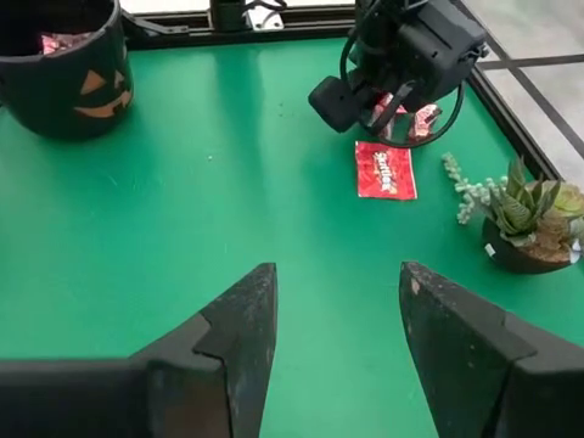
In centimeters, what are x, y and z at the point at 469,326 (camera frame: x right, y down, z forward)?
(3.2, 1.9, 7.0)

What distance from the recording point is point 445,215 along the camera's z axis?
48.1 centimetres

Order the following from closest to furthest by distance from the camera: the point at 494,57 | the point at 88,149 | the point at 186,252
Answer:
the point at 186,252, the point at 88,149, the point at 494,57

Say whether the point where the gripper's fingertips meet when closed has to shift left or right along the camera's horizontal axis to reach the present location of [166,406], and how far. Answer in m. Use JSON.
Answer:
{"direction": "left", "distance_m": 0.025}

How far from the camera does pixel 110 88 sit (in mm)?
460

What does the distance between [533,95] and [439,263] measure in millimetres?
1969

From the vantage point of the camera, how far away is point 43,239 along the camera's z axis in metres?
0.428

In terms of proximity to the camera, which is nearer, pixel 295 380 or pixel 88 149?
pixel 295 380

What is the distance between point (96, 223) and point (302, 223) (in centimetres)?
22.9

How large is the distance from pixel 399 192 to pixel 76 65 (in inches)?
15.13

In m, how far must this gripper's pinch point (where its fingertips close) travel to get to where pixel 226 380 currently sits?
0.056

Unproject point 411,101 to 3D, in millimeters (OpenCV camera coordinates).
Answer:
(132, -129, 435)

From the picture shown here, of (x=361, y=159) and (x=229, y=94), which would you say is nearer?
(x=361, y=159)

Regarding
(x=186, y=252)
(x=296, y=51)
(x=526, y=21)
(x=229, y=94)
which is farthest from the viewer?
(x=526, y=21)

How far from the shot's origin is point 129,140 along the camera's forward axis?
515 mm

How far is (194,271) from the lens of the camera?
0.419 m

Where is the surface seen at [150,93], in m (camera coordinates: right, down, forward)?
(-0.202, -0.179, 0.568)

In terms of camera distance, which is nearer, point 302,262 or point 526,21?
point 302,262

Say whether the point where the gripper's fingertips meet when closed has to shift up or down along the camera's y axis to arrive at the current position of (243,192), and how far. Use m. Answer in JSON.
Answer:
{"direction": "up", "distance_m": 0.050}

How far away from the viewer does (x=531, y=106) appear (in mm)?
1916

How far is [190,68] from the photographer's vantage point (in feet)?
1.985

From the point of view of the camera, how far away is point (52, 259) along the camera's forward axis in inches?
16.39

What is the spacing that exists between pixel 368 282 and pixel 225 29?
46.3cm

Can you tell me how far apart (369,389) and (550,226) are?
228mm

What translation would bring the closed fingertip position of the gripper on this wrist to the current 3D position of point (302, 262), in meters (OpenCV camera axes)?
(-0.001, 0.029, 0.324)

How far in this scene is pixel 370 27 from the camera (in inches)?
15.75

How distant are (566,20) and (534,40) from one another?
39.4 centimetres
